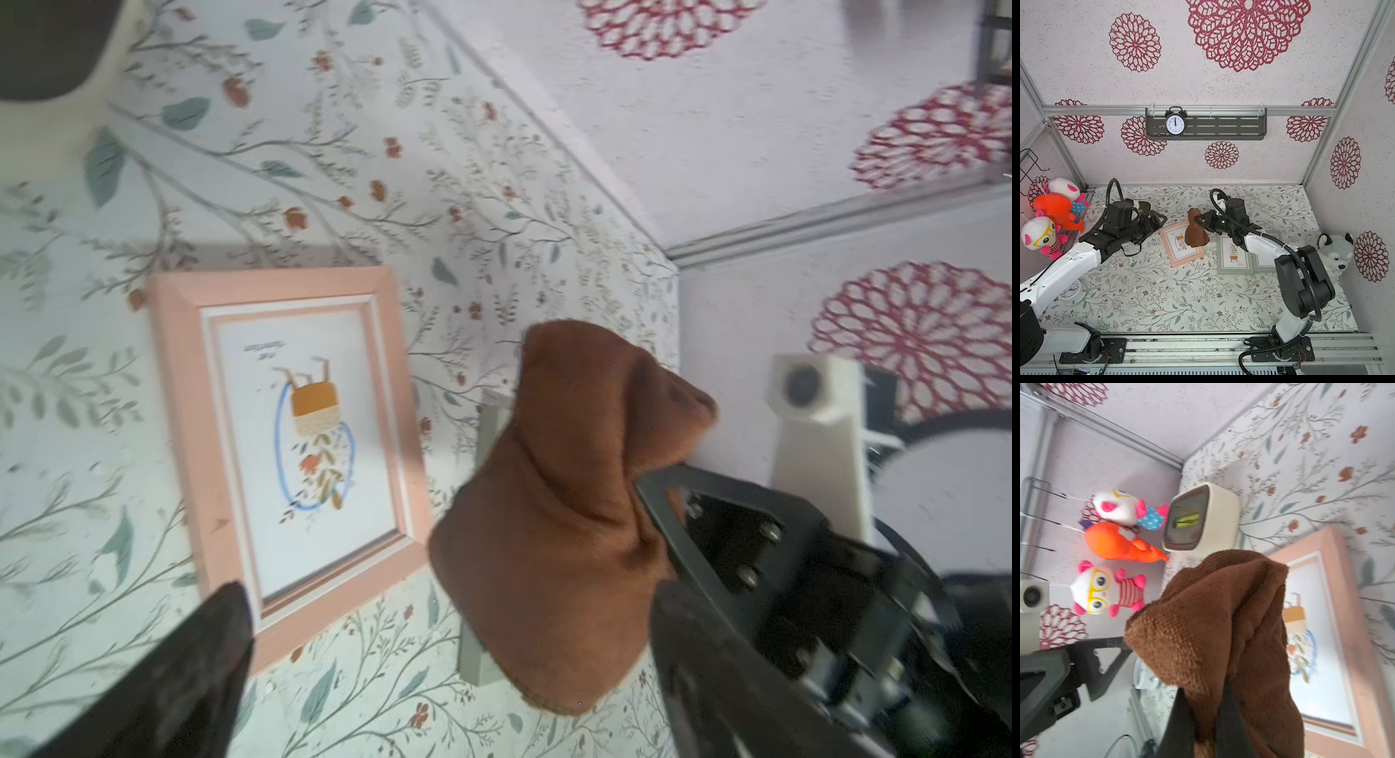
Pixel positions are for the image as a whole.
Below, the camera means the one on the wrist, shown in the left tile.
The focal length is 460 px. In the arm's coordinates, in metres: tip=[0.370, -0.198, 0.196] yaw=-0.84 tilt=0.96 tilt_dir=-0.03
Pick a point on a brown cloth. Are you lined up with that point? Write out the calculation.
Brown cloth: at (569, 507)
Where the gripper would land if lowered vertically: (197, 506)
Gap right in the image ≈ 0.098 m
Gap up in the image ≈ 0.003 m
Image right, in the arm's axes = (cos(yaw), sin(yaw)) = (cos(-0.84), sin(-0.84)) = (0.667, -0.745)
Image up, in the arm's axes = (-sin(yaw), cos(yaw)) = (0.745, 0.667)
Move = gap right × image right + gap up × image up = 0.098 × (0.667, -0.745) + 0.003 × (0.745, 0.667) = (0.068, -0.071) m
Goal = tip + move = (0.370, -0.198) + (0.068, -0.071) = (0.438, -0.269) m
Distance to move = √(0.068² + (-0.071)²) = 0.098 m
Lined up (within 0.02 m)? 0.098 ≥ 0.02, so no
